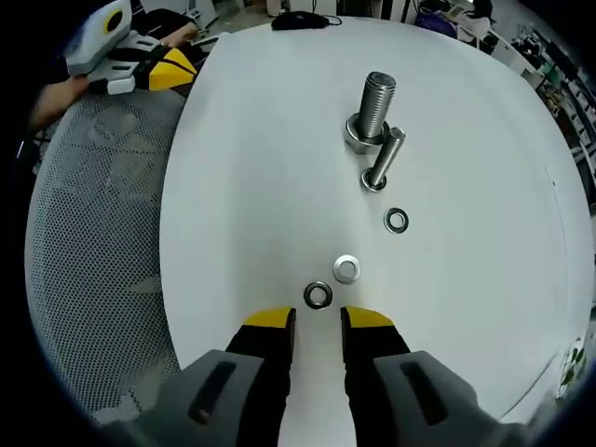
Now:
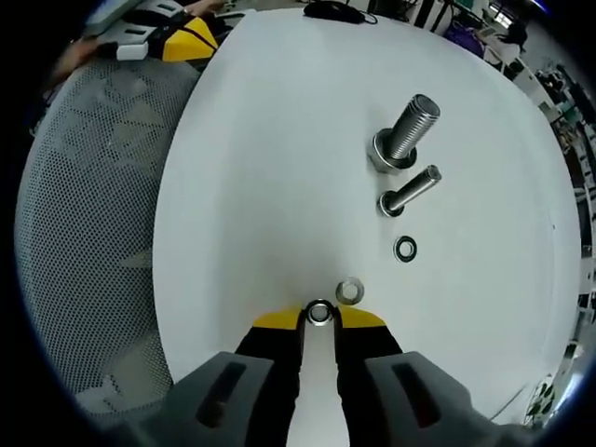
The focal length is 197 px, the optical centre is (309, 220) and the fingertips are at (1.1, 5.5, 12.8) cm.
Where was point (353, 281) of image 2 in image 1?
[348, 258]
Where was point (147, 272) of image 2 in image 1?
[157, 295]
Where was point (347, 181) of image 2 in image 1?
[329, 166]
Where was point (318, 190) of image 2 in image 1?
[302, 180]
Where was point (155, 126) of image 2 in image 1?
[150, 153]
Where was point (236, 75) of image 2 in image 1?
[218, 93]
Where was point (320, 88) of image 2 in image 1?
[294, 91]
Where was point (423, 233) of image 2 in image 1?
[412, 203]
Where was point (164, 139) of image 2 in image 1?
[159, 164]
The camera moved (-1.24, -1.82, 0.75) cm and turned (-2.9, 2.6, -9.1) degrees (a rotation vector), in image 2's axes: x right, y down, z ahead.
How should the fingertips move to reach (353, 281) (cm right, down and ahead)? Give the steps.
Match in image 1: (348, 258)
Lens distortion: small
Without the rotation = (348, 258) rotated by (2.9, -2.6, 9.1) degrees = (333, 252)
Parallax in y = 252 - 281 = -29 px
Pixels from centre = 252 - 220 = 32 px
Depth = (focal length * move down - pixels from centre * move ahead) / parallax = (197 * (-1.82) - 32 * 0.75) / (-29) = (-358.54 - 24) / (-29) = -382.54 / (-29) = 13.2 cm
Right of the camera ≈ 3.1 cm
Down from the camera ≈ 4.3 cm
From the fingertips = (right, down, depth) - fingertips = (3.1, 4.3, 13.2) - (1.1, 5.5, 12.8) = (2.0, -1.2, 0.4) cm
Is that point where the fingertips would close? maybe
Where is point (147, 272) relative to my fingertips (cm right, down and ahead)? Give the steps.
Match in image 1: (157, 295)
Lens distortion: too large to triangulate
Estimated depth ≈ 13.7 cm
Right of the camera ≈ -15.7 cm
Down from the camera ≈ 5.0 cm
From the fingertips = (right, down, depth) - fingertips = (-15.7, 5.0, 13.7) - (1.1, 5.5, 12.8) = (-16.8, -0.5, 0.9) cm
Is that point where the fingertips would close? no
